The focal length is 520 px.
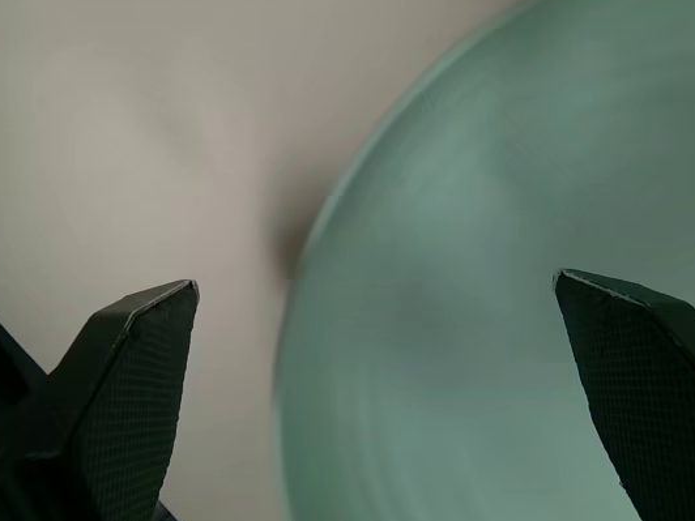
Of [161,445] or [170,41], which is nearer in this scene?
[161,445]

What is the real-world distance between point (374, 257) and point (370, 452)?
47mm

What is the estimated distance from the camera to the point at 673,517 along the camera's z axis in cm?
7.1

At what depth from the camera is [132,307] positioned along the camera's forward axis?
0.253ft

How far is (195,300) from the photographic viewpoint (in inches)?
3.92

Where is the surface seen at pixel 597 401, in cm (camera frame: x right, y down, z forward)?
(4.3, 2.4, 9.0)

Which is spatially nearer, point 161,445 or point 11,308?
point 161,445

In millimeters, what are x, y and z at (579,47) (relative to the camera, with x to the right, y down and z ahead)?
(52, -48, 116)

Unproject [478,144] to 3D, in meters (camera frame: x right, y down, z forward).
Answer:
(0.030, -0.027, 0.120)

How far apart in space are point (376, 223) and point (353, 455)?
5.6 cm

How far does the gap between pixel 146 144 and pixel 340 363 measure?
0.074 meters

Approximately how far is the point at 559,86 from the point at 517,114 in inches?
0.43

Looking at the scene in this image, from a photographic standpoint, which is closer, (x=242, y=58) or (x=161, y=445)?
(x=161, y=445)

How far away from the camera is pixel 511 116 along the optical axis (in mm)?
119

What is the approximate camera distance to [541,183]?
0.392 ft

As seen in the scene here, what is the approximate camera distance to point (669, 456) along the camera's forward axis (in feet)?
0.235

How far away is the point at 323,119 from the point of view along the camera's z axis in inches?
4.93

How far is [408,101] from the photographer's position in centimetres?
12.1

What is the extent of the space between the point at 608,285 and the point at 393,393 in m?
0.055

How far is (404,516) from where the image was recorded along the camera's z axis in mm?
127

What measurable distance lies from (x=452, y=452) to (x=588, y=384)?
4.4 centimetres
